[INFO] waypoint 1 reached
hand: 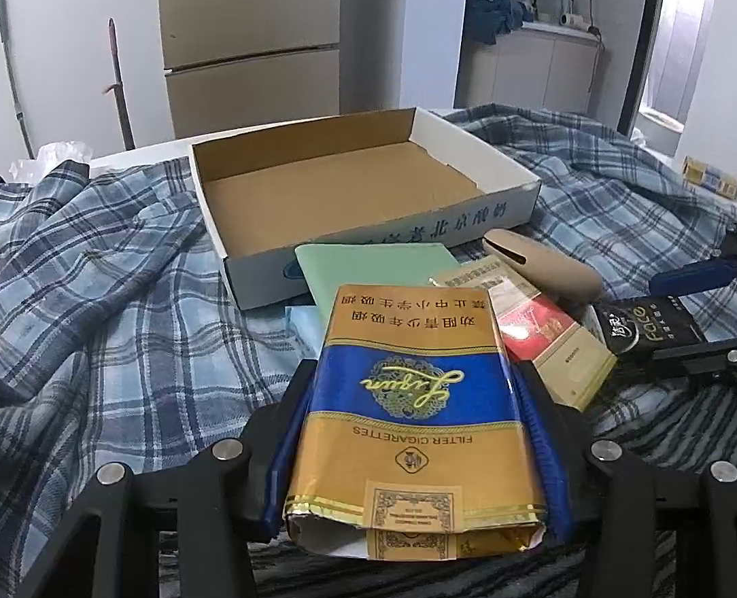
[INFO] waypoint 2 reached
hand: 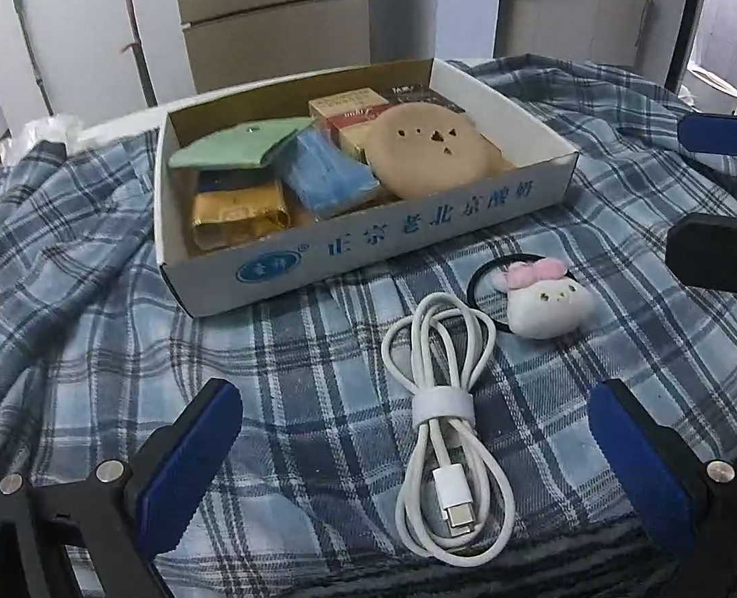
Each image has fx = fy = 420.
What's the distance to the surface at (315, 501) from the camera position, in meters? The depth is 0.138 m.
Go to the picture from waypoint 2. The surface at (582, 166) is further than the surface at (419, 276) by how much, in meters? I'd say 0.057 m.
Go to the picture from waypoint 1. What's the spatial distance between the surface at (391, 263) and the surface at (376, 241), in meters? It's about 0.033 m.
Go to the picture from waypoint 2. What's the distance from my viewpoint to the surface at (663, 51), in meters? 1.339 m from the camera.
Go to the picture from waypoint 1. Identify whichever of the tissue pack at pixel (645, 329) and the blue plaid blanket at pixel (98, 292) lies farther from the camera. The blue plaid blanket sits farther back.
